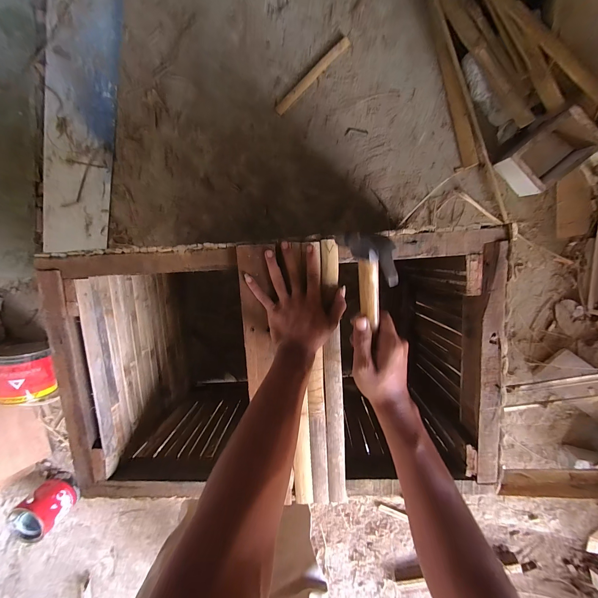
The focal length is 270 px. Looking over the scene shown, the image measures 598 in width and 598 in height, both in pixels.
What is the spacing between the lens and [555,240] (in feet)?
2.557

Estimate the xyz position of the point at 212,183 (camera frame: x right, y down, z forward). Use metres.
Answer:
(-0.269, -0.360, 0.831)

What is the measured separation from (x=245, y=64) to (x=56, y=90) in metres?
0.584

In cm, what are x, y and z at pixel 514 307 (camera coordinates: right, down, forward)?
(67.3, 2.6, 83.7)

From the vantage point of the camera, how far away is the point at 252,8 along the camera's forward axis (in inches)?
29.68

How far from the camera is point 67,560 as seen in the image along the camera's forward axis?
1.183 meters

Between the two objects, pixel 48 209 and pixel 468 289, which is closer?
pixel 468 289

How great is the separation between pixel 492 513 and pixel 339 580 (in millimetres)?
669

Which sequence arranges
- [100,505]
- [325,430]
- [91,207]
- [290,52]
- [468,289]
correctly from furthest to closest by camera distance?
1. [100,505]
2. [91,207]
3. [290,52]
4. [325,430]
5. [468,289]

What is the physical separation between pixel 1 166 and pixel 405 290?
1.260 meters

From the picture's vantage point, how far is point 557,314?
2.674ft

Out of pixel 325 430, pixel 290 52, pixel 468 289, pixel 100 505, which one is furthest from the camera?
pixel 100 505

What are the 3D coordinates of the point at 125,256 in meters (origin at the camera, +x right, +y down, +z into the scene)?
(-0.285, -0.071, 0.440)

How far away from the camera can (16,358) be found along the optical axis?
83.9 centimetres

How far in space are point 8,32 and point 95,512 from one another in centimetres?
168.1

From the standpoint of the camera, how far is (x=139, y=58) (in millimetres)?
782

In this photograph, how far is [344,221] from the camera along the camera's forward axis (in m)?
0.820

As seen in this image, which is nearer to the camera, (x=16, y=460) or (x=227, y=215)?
(x=227, y=215)

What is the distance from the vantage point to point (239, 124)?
80.2cm

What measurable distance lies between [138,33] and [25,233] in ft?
2.348

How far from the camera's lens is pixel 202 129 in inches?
31.89

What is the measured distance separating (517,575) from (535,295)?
3.439 ft

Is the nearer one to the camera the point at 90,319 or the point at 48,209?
the point at 90,319
